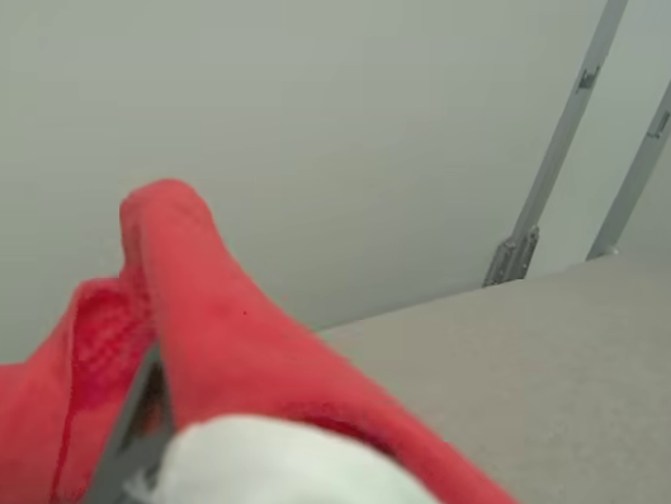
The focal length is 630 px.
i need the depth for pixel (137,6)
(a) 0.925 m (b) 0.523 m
(b)
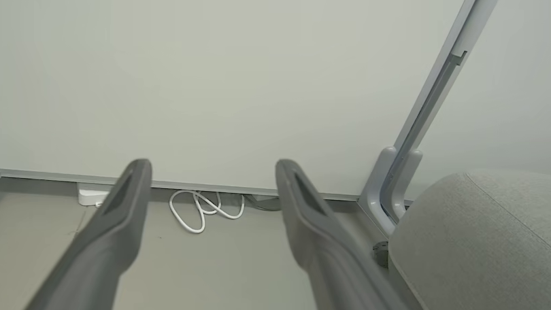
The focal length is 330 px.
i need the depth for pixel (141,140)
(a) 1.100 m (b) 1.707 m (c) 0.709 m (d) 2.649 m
(c)
